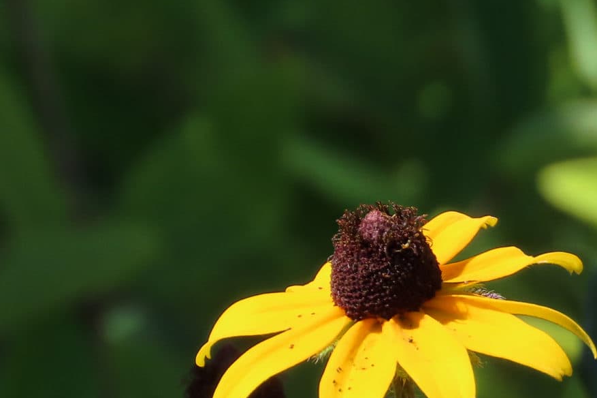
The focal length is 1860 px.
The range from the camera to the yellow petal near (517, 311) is 9.7 inches.
